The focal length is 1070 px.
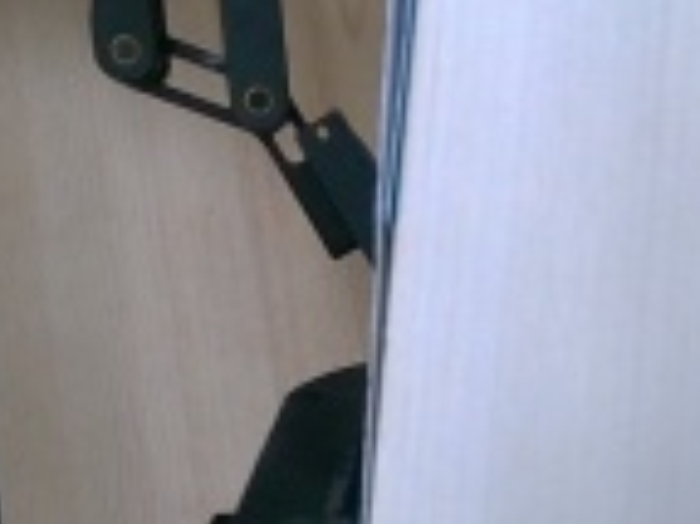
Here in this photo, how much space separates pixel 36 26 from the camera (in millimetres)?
350

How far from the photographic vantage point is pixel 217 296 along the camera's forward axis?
0.320 meters

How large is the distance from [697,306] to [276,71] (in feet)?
0.395

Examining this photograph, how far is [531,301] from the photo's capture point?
0.239 ft

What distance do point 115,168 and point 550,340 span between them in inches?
10.90

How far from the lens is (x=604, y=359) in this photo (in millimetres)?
71

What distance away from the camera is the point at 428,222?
0.075 m

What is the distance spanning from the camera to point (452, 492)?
71 mm

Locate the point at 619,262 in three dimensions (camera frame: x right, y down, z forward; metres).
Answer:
(0.019, 0.000, 0.072)

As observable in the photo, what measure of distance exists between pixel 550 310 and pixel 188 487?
248 mm

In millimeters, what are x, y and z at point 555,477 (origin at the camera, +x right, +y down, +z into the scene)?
(14, 15, 70)

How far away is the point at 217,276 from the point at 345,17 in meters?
0.091

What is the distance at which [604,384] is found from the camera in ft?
0.233

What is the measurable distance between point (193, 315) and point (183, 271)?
0.045 feet

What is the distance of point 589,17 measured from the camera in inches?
2.96

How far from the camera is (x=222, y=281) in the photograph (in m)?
0.321

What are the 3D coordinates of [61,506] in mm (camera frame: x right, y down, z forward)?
(-81, 70, 307)

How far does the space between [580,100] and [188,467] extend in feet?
0.822
